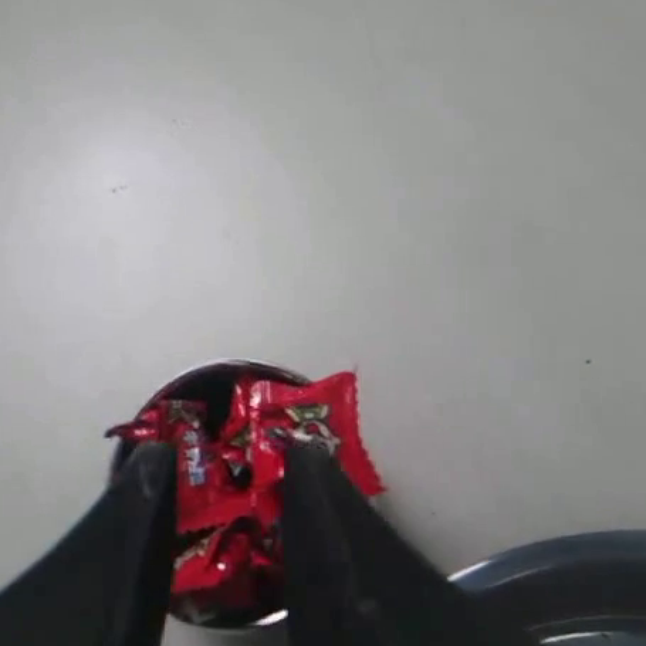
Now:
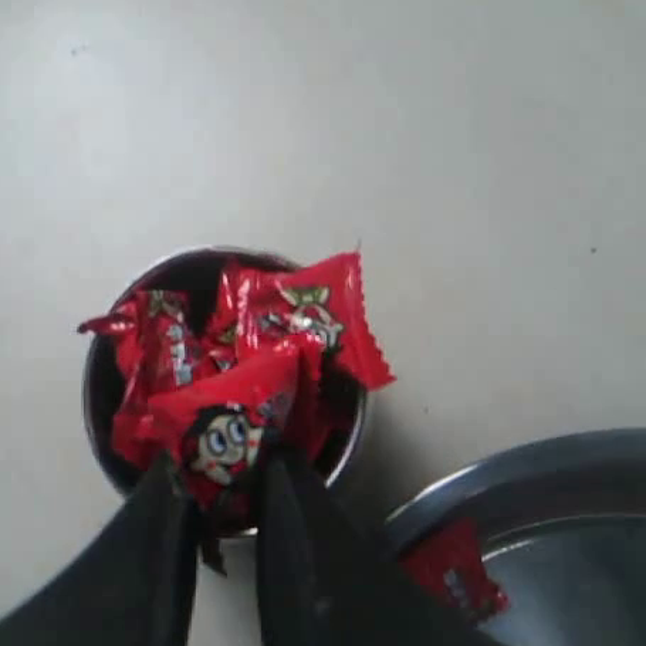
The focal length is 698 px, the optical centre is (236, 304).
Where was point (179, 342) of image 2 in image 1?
[194, 447]
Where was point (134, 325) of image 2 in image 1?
[154, 431]
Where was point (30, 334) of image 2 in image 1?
[65, 439]
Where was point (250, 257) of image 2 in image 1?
[261, 370]
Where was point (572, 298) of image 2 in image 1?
[567, 405]
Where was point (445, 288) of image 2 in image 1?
[447, 396]
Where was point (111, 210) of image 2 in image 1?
[141, 325]
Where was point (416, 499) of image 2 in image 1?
hidden
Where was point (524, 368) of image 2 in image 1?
[525, 472]
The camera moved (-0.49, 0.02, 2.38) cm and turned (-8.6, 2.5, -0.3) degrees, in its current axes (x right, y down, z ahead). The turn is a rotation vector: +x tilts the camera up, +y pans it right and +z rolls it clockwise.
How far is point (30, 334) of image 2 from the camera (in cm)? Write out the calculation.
Same point in image 1: (65, 439)
Lens distortion: small
Corrected for the turn = (65, 439) rotated by (8.6, -2.5, 0.3) degrees = (35, 333)
Shift in x = 35 - 30 = 5 px, too small to triangulate
Estimated depth ≈ 25.1 cm
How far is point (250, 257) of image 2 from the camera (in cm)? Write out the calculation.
Same point in image 1: (261, 370)
Lens distortion: small
Corrected for the turn = (261, 370) rotated by (8.6, -2.5, 0.3) degrees = (230, 265)
Shift in x = 230 - 250 = -20 px
Pixels from centre = 230 - 236 = -6 px
Depth = (focal length · move right - pixels from centre · move ahead) / shift = (698 · (-0.49) - (-6) · 2.38) / (-20) = (-342.02 - (-14.28)) / (-20) = -327.74 / (-20) = 16.4 cm
